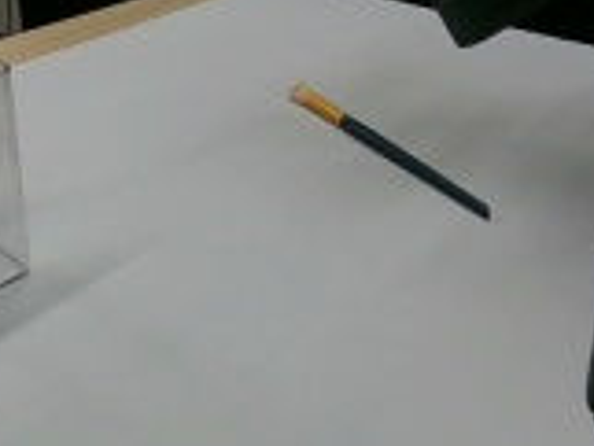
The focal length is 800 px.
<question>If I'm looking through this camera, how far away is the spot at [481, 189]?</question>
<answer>0.404m</answer>
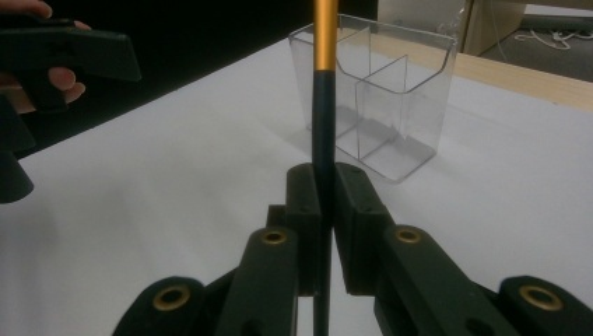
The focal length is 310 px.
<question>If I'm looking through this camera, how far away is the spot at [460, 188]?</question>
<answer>0.240m</answer>
